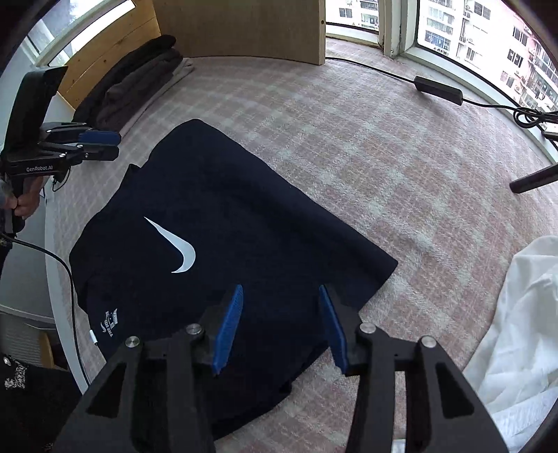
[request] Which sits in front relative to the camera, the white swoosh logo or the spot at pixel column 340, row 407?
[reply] spot at pixel column 340, row 407
